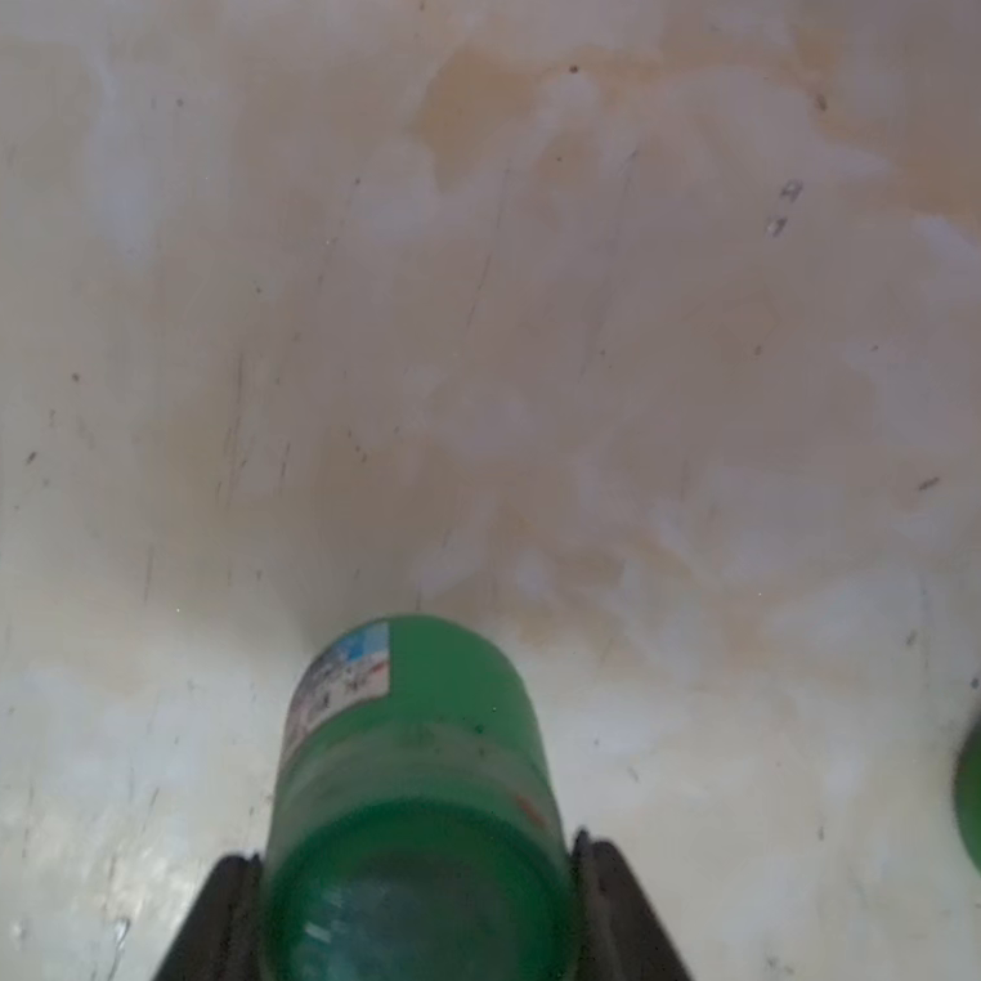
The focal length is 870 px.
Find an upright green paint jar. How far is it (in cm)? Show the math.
Pixel: (410, 733)
Endpoints: (265, 846), (568, 846)
Span in the image = 568 - 265 = 303 px
Physical span ≈ 3.1 cm
Depth = focal length * physical span / span in the image = 870 * 3.1 / 303 = 8.9 cm
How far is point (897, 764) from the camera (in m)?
0.140
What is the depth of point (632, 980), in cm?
7.4
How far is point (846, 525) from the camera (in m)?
0.137
